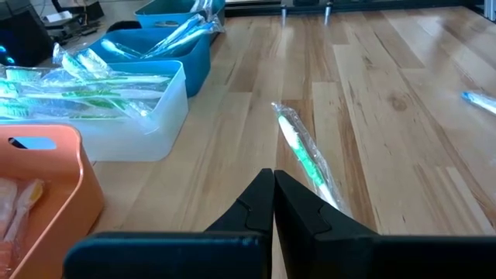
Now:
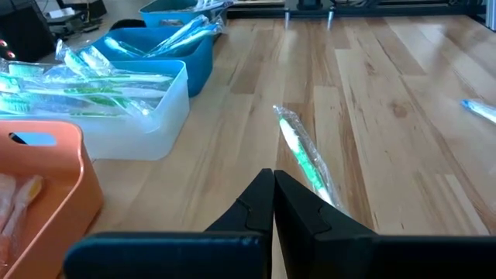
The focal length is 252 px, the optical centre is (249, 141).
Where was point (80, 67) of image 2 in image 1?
[77, 70]
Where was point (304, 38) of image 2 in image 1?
[302, 34]
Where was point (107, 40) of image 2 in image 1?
[104, 42]
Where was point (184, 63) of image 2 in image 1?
[181, 63]
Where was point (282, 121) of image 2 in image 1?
[281, 118]
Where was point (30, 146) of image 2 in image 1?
[30, 151]
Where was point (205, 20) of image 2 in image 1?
[201, 19]
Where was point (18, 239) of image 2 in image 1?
[21, 243]
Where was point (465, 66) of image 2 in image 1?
[464, 57]
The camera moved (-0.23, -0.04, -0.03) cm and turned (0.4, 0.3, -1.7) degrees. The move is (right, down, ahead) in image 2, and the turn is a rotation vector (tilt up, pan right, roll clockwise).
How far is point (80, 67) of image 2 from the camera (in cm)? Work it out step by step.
In image 1: (77, 70)
Lens distortion: small
With the camera's turn undone = (77, 70) rotated by (-0.4, -0.3, 1.7) degrees = (78, 67)
Disparity in x = 78 - 80 = -2 px, too small to triangulate
Depth by eye ≈ 32.4 cm
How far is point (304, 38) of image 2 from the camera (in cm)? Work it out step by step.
In image 1: (302, 34)
Lens distortion: small
With the camera's turn undone = (302, 34) rotated by (-0.4, -0.3, 1.7) degrees = (304, 38)
Disparity in x = 304 - 304 = 0 px, too small to triangulate
Depth by eye ≈ 55.5 cm
